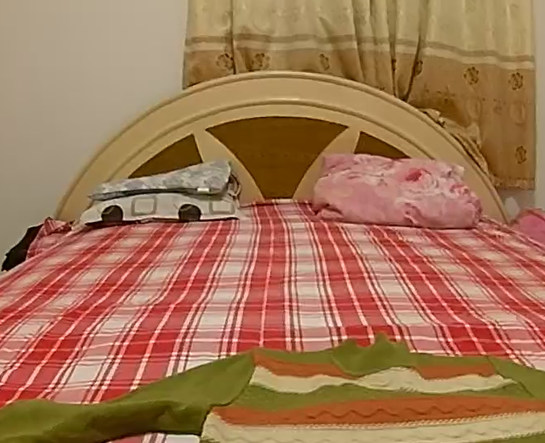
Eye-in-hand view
[INFO] the point at (216, 201) compared to the point at (276, 322), nearer: point at (276, 322)
[INFO] nearest pick (the point at (424, 192), the point at (395, 409)): point at (395, 409)
[INFO] shallower of the point at (265, 246) and the point at (489, 108): point at (265, 246)
[INFO] the point at (379, 400) range from camera (centimetres): 51
[INFO] the point at (265, 246) to the point at (395, 409) dist (centimetres): 86
